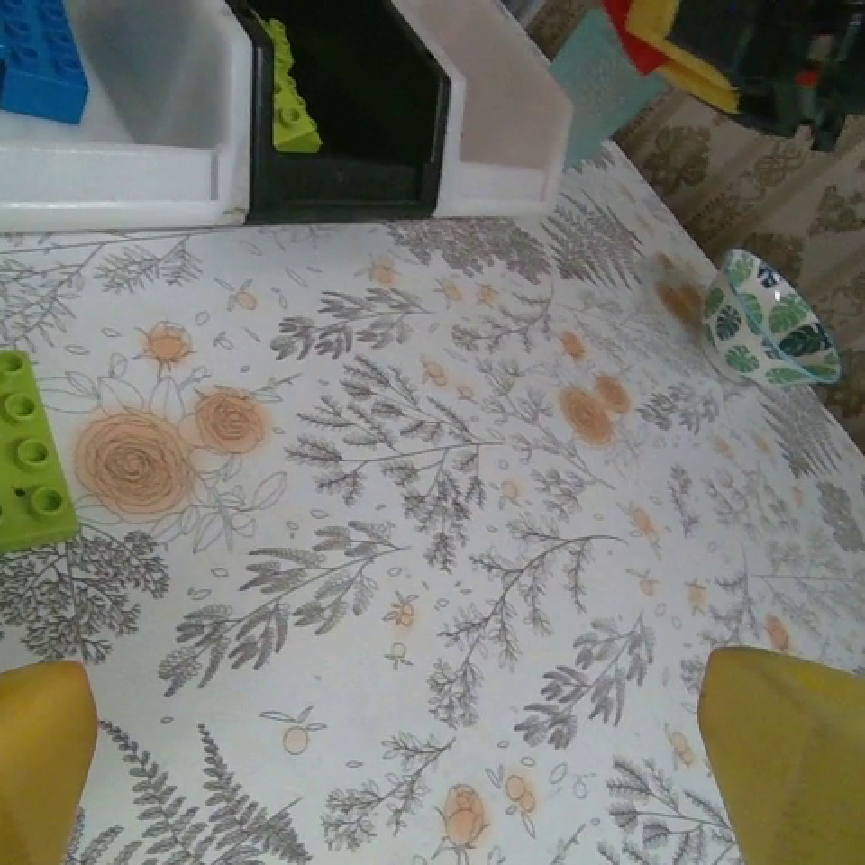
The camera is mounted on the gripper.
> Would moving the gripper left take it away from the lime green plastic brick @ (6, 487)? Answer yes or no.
No.
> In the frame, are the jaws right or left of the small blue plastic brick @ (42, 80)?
Right.
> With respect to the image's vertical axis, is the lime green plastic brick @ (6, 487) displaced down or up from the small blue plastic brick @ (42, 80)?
Down.
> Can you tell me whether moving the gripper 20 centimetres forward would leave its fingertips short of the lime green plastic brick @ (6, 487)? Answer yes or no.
No.
